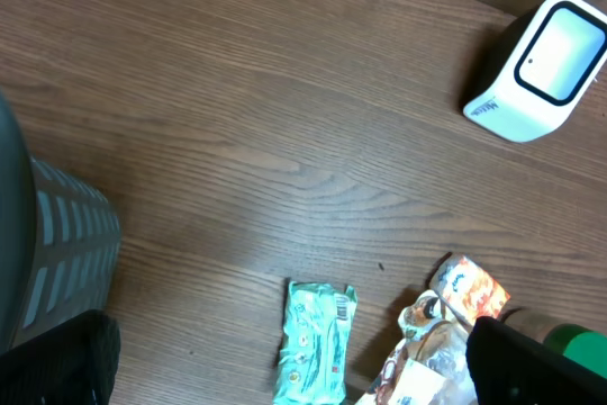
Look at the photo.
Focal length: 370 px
end effector approach distance the white barcode scanner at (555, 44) = 32.1 centimetres
the pale green packet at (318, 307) left or right of hand = right
jaw tips to the pale green packet forward along the gripper's pointing direction = 21.4 centimetres
jaw alignment to the white barcode scanner = 26.4 centimetres to the right / 5.6 centimetres up
